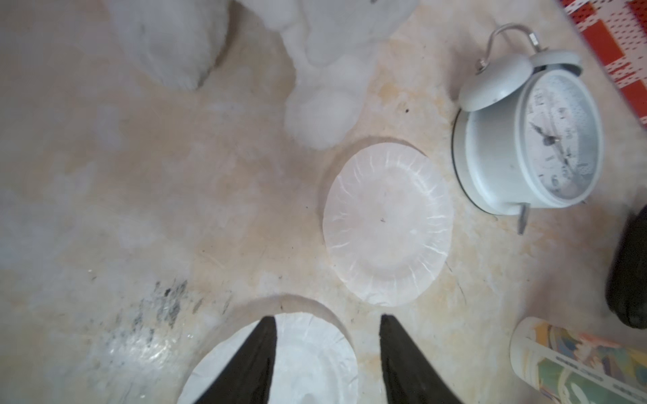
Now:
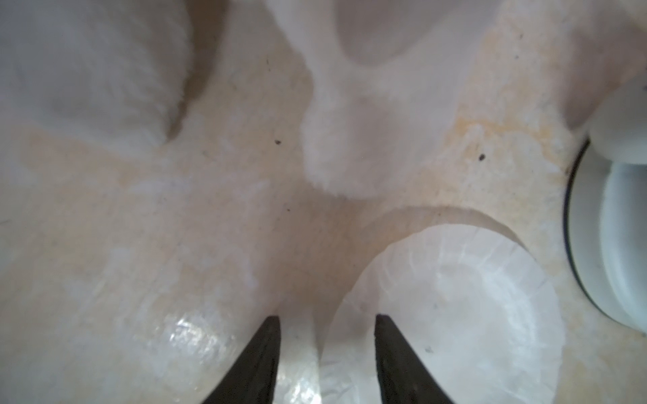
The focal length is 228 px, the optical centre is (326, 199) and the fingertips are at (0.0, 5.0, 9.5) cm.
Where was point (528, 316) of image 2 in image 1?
[433, 199]
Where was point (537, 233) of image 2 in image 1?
[438, 156]
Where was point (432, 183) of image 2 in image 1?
[381, 122]
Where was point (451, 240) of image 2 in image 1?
[392, 152]
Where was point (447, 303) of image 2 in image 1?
[391, 192]
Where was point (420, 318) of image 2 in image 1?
[377, 200]
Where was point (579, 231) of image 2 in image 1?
[458, 156]
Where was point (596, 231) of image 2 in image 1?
[464, 151]
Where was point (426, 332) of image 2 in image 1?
[381, 209]
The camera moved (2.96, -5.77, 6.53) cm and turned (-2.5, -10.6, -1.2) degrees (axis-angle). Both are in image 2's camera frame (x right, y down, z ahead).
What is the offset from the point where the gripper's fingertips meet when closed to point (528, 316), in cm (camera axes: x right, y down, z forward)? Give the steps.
Match in image 1: (433, 199)
Lens distortion: small
Corrected for the turn = (433, 199) rotated by (2.5, 10.6, 1.2) degrees = (490, 191)
Parallax in y = 191 − 316 = -125 px
Pixels from centre = 191 − 199 = -8 px
Depth = (focal length × move down − pixels from centre × move ahead) / parallax = (228 × (-5.77) − (-8) × 6.53) / (-125) = (-1315.56 − (-52.24)) / (-125) = -1263.32 / (-125) = 10.1 cm
Right of the camera ≈ 9.0 cm
Down from the camera ≈ 4.9 cm
Offset = (right, down, depth) − fingertips = (9.0, 4.9, 10.1) − (0.0, 5.0, 9.5) = (9.0, -0.1, 0.6) cm
Between the fingers? no
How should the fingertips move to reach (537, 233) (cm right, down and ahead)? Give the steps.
Match in image 1: (438, 156)
Lens distortion: small
Corrected for the turn = (438, 156) rotated by (2.5, 10.6, 1.2) degrees = (499, 143)
Parallax in y = 143 − 233 = -90 px
Pixels from centre = 143 − 199 = -56 px
Depth = (focal length × move down − pixels from centre × move ahead) / parallax = (228 × (-5.77) − (-56) × 6.53) / (-90) = (-1315.56 − (-365.68)) / (-90) = -949.88 / (-90) = 10.6 cm
Right of the camera = (x − centre x) × depth / focal length = (537 − 326) × 10.6 / 228 = 9.8 cm
Down from the camera = (y − centre y) × depth / focal length = (233 − 199) × 10.6 / 228 = 1.6 cm
Offset = (right, down, depth) − fingertips = (9.8, 1.6, 10.6) − (0.0, 5.0, 9.5) = (9.8, -3.4, 1.1) cm
Between the fingers? no
